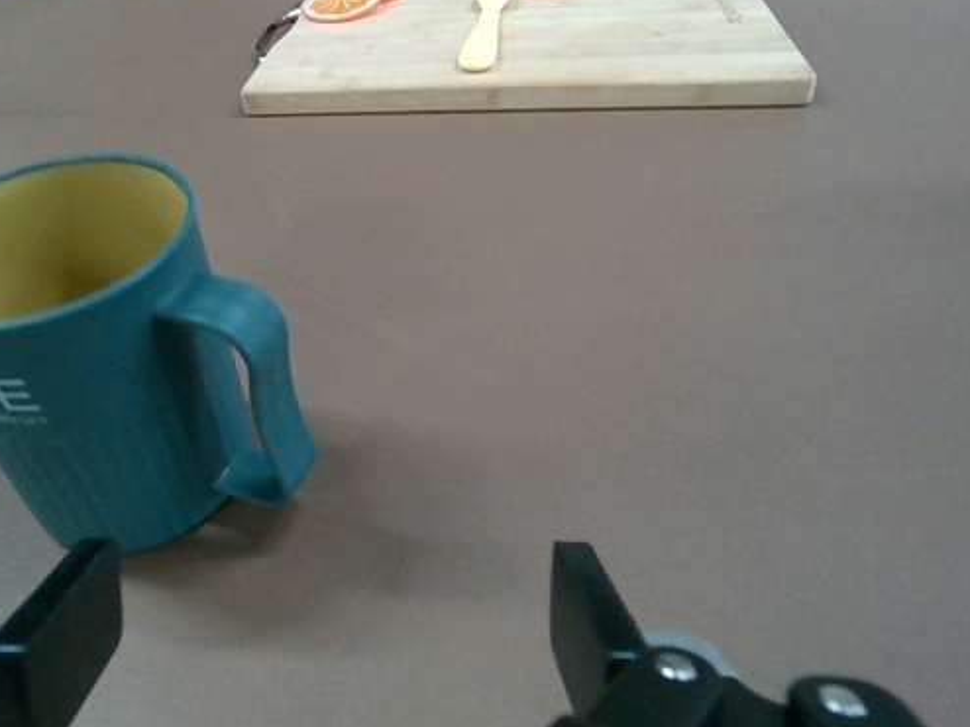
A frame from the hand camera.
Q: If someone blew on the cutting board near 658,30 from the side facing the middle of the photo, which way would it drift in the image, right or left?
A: Right.
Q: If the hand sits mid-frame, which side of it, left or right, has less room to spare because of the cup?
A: Left.
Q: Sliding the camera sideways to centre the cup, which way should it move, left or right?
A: Left.
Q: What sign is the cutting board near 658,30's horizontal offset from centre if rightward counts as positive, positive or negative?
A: Positive.
